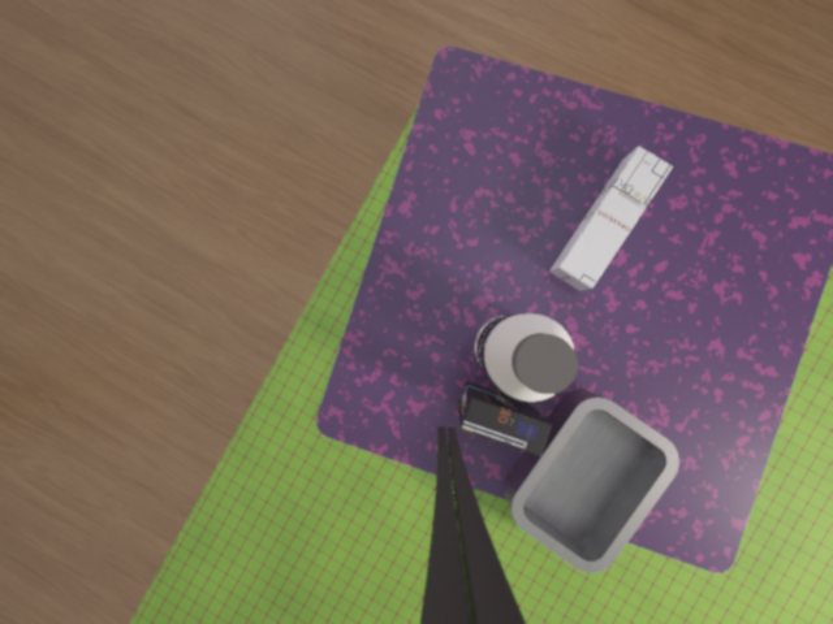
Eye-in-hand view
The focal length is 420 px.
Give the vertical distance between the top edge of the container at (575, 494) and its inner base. 2.9 cm.
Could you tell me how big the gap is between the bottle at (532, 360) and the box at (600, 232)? 4.2 cm.
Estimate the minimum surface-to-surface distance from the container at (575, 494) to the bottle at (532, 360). 3.1 cm.
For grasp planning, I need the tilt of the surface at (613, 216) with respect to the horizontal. 0°.
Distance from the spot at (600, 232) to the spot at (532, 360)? 14.3 cm.
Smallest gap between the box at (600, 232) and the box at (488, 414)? 9.5 cm.
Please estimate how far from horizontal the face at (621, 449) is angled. 0°.
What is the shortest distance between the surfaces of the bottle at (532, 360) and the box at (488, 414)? 1.0 cm.
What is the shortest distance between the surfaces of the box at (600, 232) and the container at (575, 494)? 7.6 cm.
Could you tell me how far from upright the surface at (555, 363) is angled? 90°.
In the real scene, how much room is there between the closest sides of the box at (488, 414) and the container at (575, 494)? 1.3 cm.
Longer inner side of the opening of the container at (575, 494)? 9.3 cm.
